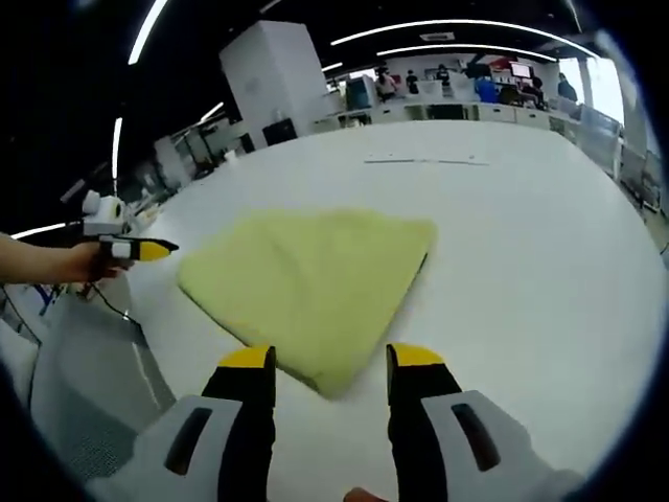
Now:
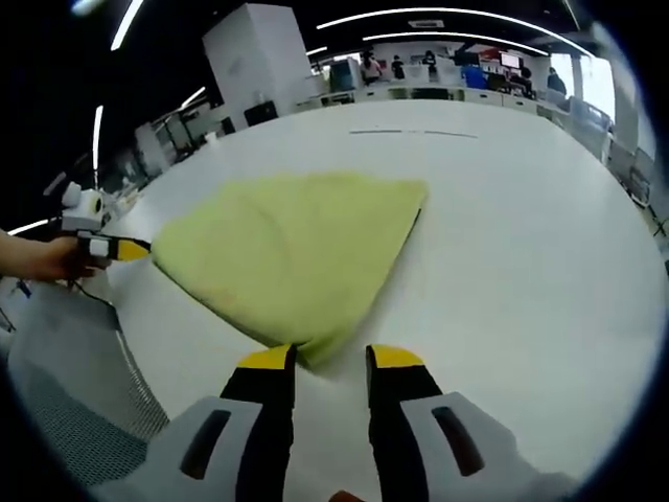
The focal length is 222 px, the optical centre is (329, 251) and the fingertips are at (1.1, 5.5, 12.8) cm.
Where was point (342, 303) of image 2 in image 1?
[353, 338]
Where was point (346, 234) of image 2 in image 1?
[357, 277]
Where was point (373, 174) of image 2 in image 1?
[386, 213]
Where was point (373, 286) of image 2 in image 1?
[382, 321]
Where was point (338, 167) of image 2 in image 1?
[352, 204]
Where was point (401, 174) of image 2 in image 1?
[413, 213]
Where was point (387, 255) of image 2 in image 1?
[395, 295]
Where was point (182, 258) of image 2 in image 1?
[206, 285]
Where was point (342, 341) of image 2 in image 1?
[354, 371]
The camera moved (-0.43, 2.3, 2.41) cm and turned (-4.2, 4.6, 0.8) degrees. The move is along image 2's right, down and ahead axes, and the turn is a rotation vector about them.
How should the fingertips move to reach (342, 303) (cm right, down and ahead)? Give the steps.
In image 1: (353, 338)
Lens distortion: too large to triangulate
Estimated depth ≈ 14.3 cm
Right of the camera = (x - centre x) · depth / focal length = (342 - 329) · 14.3 / 222 = 0.8 cm
Down from the camera = (y - centre y) · depth / focal length = (303 - 251) · 14.3 / 222 = 3.3 cm
From the fingertips = (right, down, depth) - fingertips = (0.8, 3.3, 14.3) - (1.1, 5.5, 12.8) = (-0.3, -2.2, 1.5) cm
Is that point where the fingertips would close? no
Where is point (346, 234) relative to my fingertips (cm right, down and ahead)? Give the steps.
In image 1: (357, 277)
Lens distortion: small
With the camera's turn undone = (357, 277) rotated by (4.2, -4.6, -0.8) degrees = (339, 260)
Disparity in y = 260 - 234 = 26 px
Pixels from centre = 260 - 251 = 9 px
Depth = (focal length · move down - pixels from centre · move ahead) / disparity = (222 · 2.3 - 9 · 2.41) / 26 = (510.6 - 21.69) / 26 = 488.91 / 26 = 18.8 cm
Right of the camera = (x - centre x) · depth / focal length = (346 - 329) · 18.8 / 222 = 1.4 cm
Down from the camera = (y - centre y) · depth / focal length = (234 - 251) · 18.8 / 222 = -1.4 cm
From the fingertips = (right, down, depth) - fingertips = (1.4, -1.4, 18.8) - (1.1, 5.5, 12.8) = (0.3, -6.9, 6.0) cm
Is that point where the fingertips would close? no
